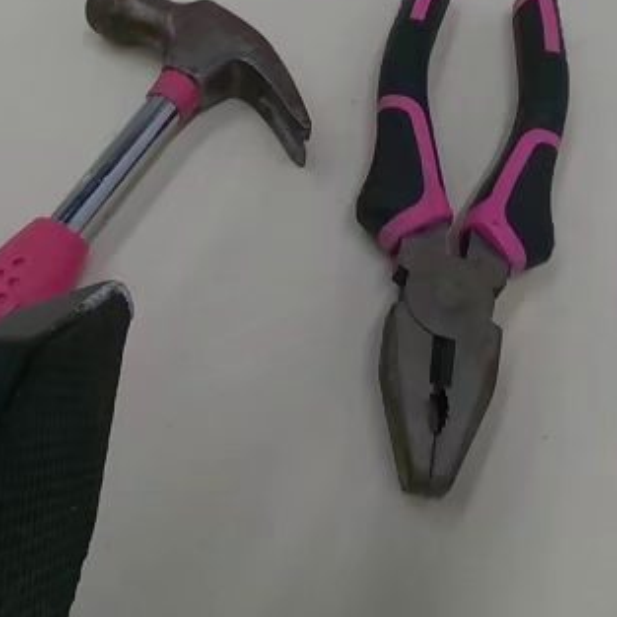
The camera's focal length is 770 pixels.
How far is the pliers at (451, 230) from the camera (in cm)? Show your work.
Physical span ≈ 4.6 cm
Opposite edges: (359, 221), (553, 240)
Apparent span = √((553 - 359)² + (240 - 221)²) = 195 px
Depth = focal length × physical span / apparent span = 770 × 4.6 / 195 = 18.2 cm
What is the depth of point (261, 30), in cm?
21.6
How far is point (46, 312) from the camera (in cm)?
8.4
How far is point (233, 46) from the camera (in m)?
0.195
